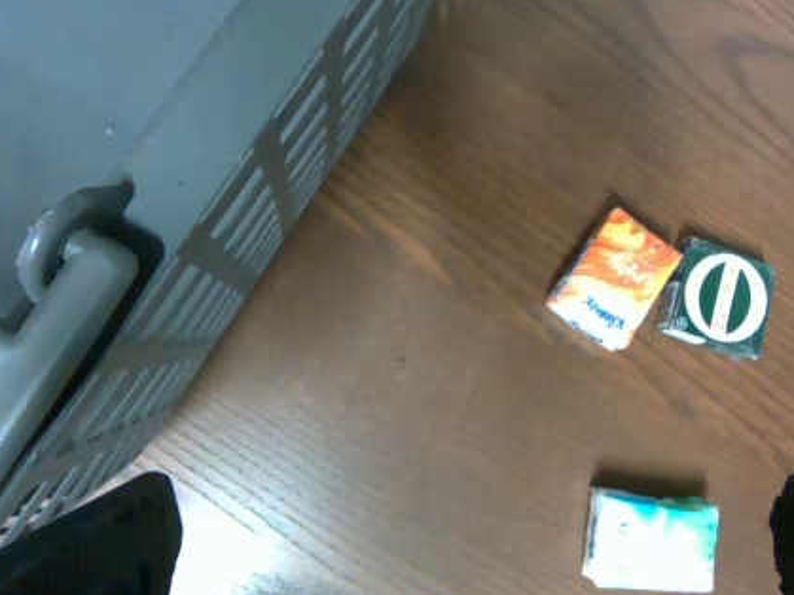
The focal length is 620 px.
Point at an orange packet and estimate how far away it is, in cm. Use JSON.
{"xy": [607, 290], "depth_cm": 36.9}
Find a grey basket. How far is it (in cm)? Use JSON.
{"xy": [224, 131], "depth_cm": 17.5}
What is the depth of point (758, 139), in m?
0.436
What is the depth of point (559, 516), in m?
0.379
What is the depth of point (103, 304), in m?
0.151
